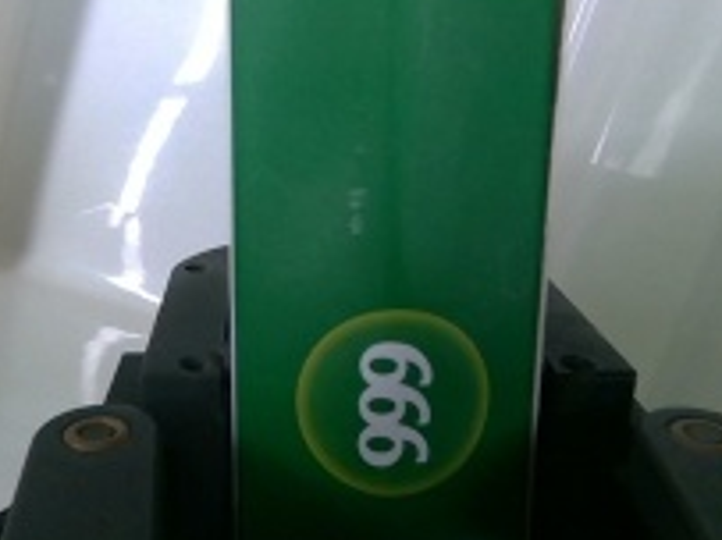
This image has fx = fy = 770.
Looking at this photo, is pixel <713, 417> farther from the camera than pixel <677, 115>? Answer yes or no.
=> no
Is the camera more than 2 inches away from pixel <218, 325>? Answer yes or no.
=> yes
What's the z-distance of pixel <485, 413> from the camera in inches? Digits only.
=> 3.0
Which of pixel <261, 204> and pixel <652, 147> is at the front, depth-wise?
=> pixel <261, 204>
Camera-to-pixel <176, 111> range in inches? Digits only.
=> 8.8
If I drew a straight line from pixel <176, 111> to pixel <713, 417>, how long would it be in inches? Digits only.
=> 7.0
